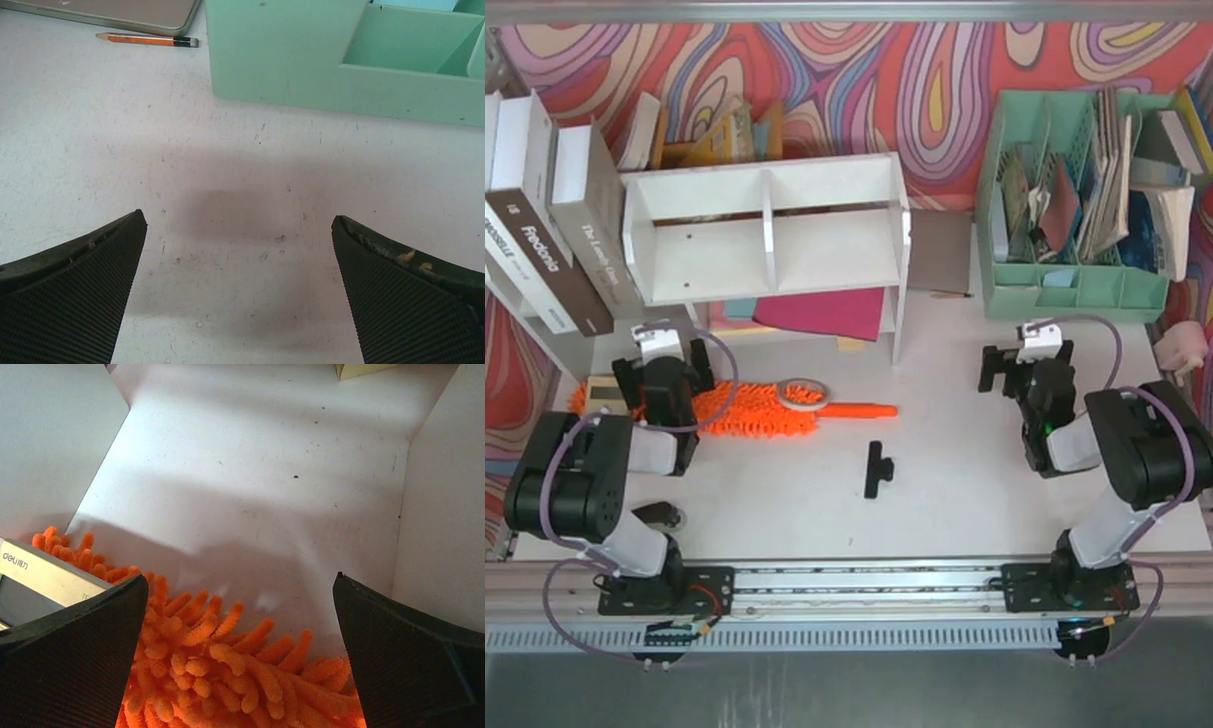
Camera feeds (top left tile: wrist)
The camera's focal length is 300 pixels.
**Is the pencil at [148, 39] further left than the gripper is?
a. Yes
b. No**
a

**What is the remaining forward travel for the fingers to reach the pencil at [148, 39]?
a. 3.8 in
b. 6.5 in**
b

